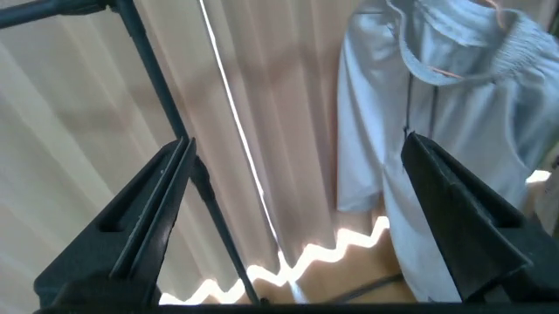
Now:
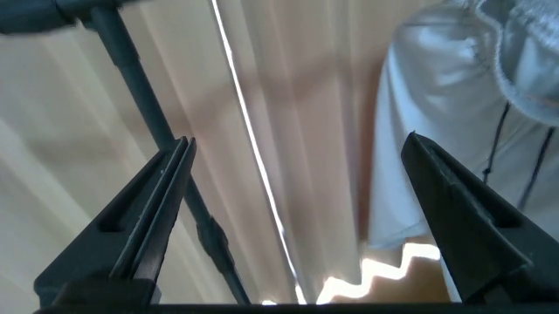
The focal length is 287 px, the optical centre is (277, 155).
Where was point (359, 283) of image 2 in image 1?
[334, 247]
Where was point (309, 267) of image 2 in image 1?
[289, 228]
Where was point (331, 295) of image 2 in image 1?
[310, 260]
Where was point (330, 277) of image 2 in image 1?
[309, 244]
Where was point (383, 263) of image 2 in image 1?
[356, 233]
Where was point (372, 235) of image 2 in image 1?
[339, 197]
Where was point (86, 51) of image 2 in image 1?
[100, 25]
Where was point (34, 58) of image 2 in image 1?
[59, 30]
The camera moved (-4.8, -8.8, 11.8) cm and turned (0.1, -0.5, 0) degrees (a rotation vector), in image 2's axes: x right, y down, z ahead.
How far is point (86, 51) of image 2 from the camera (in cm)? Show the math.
Match in image 1: (100, 25)
Lens distortion: small
With the camera's turn undone = (100, 25) rotated by (-0.1, 0.5, 0) degrees = (104, 26)
Parallax in y = 26 - 51 = -25 px
Pixels from centre = 26 - 155 = -129 px
Depth = (focal length * move down - pixels from centre * move ahead) / parallax = (287 * (-8.8) - (-129) * 11.8) / (-25) = (-2525.6 - (-1522.2)) / (-25) = -1003.4 / (-25) = 40.1 cm
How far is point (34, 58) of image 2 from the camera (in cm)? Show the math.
Match in image 1: (59, 30)
Lens distortion: small
With the camera's turn undone = (59, 30) rotated by (-0.1, 0.5, 0) degrees = (63, 31)
Parallax in x = 63 - 34 = 29 px
Pixels from centre = 63 - 277 = -214 px
Depth = (focal length * move right - pixels from centre * move ahead) / parallax = (287 * (-4.8) - (-214) * 11.8) / 29 = (-1377.6 - (-2525.2)) / 29 = 1147.6 / 29 = 39.6 cm
